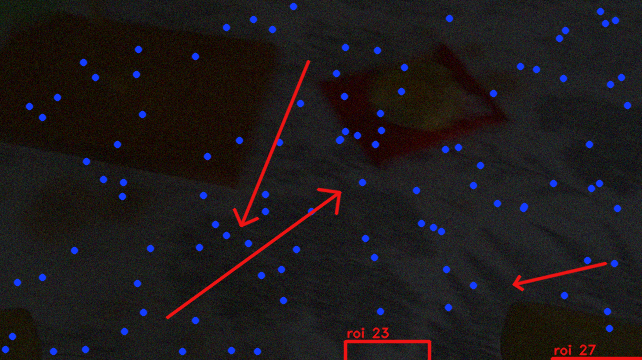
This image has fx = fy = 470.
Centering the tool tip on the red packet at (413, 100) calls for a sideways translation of 10 centimetres right.
